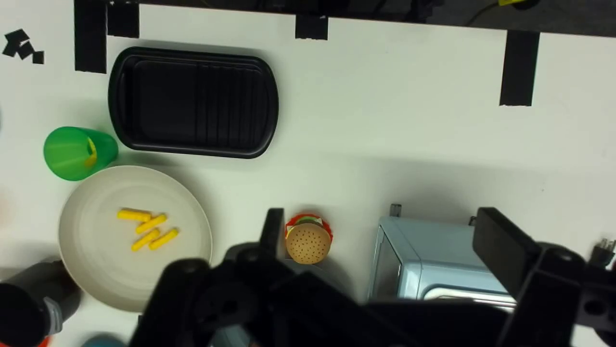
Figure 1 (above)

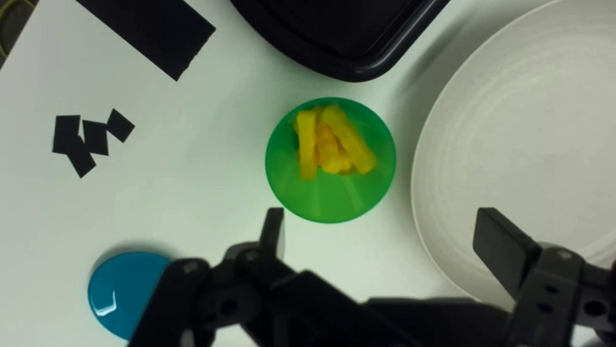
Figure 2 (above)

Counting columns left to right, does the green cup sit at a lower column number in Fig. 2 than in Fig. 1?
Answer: No.
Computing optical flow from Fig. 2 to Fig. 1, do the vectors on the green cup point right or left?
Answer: Left.
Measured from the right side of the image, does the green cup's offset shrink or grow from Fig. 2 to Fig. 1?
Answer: Grow.
